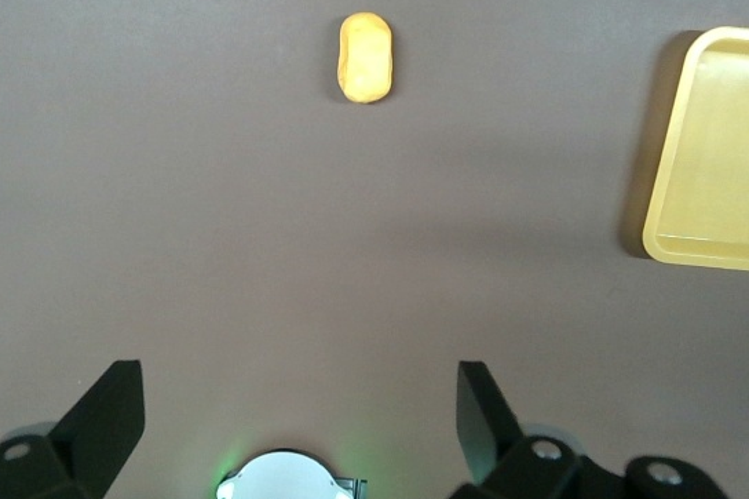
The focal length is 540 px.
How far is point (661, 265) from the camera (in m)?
0.64
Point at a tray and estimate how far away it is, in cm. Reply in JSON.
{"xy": [718, 155], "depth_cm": 60.4}
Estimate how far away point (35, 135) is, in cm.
64.1
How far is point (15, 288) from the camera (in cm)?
69.1
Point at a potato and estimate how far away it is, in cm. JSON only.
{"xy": [366, 59], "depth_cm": 54.9}
